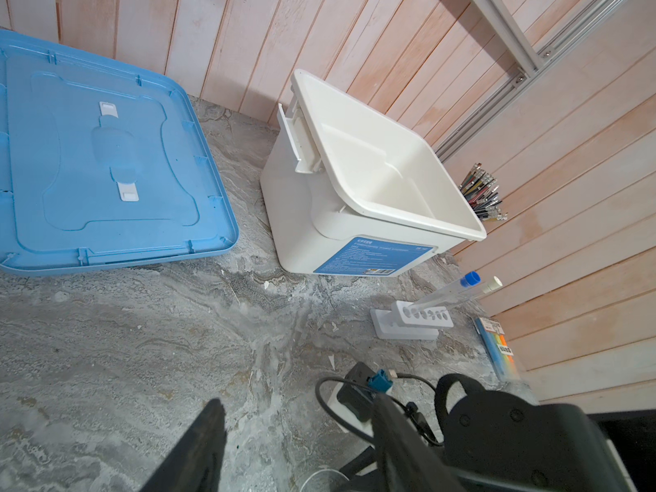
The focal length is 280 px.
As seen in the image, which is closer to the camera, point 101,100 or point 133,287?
point 133,287

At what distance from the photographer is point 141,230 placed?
11.65 inches

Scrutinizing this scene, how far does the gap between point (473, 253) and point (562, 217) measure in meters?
0.206

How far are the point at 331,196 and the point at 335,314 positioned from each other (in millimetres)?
191

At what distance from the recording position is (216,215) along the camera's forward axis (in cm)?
37.4

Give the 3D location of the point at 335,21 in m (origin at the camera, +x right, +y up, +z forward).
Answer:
(0.009, 0.376, 0.510)

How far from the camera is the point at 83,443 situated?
0.617ft

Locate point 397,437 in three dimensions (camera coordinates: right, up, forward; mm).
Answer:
(18, -47, 74)

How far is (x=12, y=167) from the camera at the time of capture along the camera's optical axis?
246 millimetres

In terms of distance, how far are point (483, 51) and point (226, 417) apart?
0.853 m

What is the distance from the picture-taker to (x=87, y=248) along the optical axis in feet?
0.828

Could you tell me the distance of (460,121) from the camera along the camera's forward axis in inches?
33.74

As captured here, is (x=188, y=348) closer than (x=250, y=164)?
Yes

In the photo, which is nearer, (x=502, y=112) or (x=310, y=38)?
(x=310, y=38)

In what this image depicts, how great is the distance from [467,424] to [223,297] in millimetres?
261

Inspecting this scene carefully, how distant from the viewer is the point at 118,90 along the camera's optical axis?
384 millimetres

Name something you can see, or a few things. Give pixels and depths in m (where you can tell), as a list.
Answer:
- blue-capped tube [448, 289]: 0.398 m
- white-capped tube [481, 286]

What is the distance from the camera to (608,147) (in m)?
0.673
